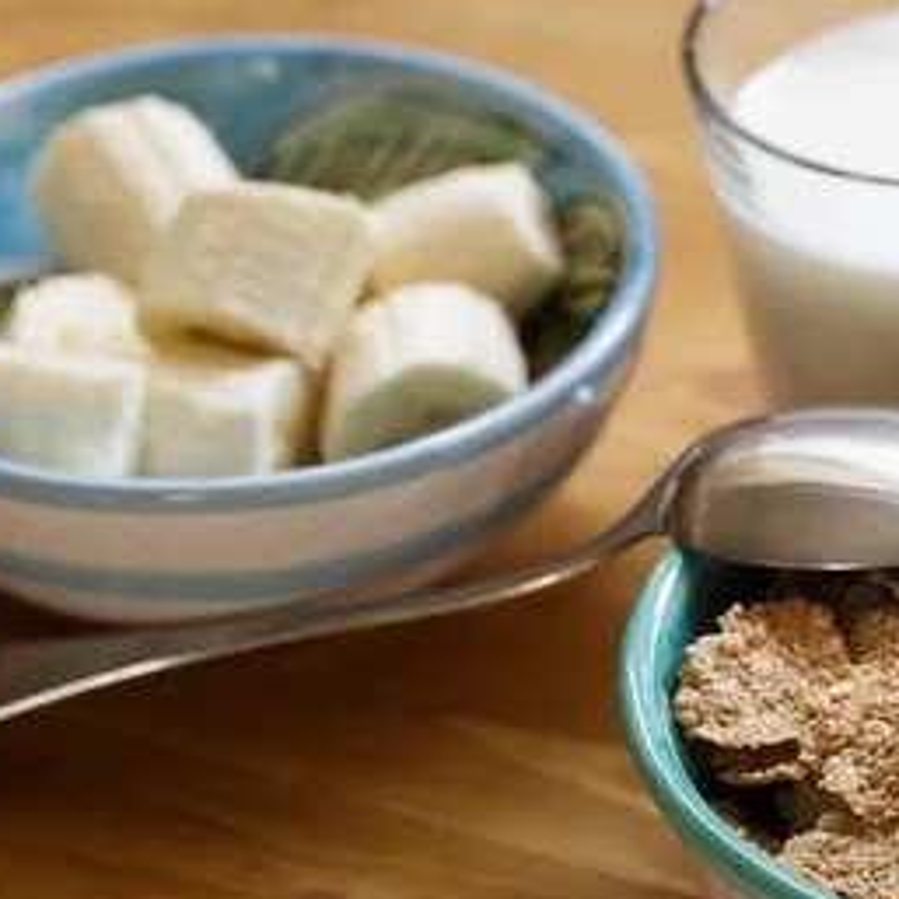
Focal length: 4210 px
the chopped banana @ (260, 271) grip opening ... 1.4 inches
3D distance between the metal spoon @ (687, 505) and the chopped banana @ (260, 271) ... 3.3 inches
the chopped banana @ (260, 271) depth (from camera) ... 24.6 inches
